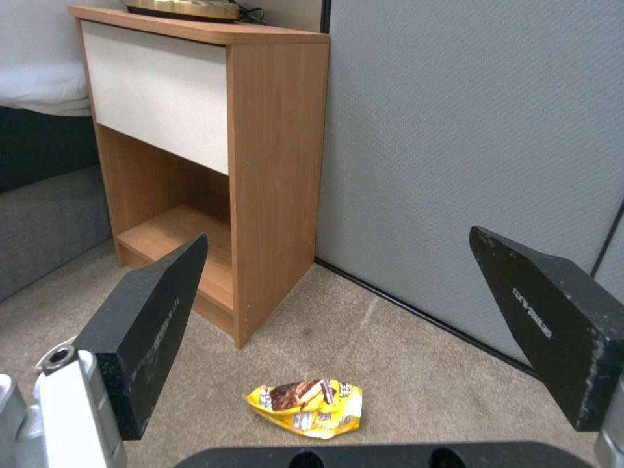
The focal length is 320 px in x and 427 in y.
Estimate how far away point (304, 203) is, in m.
0.73
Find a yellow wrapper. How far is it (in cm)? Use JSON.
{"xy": [307, 405], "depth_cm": 50.7}
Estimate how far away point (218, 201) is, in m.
0.90
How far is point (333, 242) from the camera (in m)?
0.82
